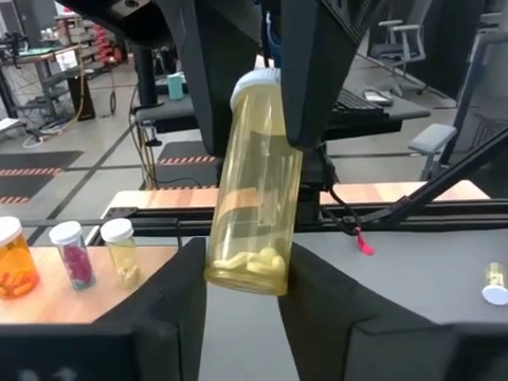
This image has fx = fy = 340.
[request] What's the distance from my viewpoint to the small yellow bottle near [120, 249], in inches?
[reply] 11.7 inches.
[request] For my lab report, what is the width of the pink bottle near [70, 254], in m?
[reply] 0.022 metres.
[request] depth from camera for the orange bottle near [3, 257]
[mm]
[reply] 298 millimetres.
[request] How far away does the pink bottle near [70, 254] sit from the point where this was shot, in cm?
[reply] 30.2 centimetres.
